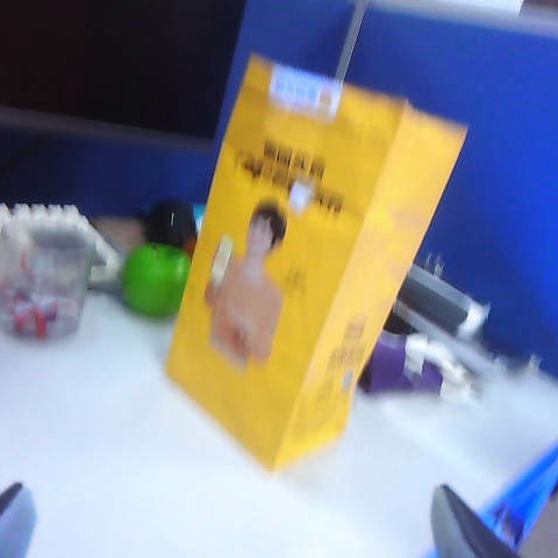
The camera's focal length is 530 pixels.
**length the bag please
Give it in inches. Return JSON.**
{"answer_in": 11}

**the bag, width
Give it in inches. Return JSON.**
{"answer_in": 7}

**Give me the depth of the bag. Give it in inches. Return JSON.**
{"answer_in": 15}

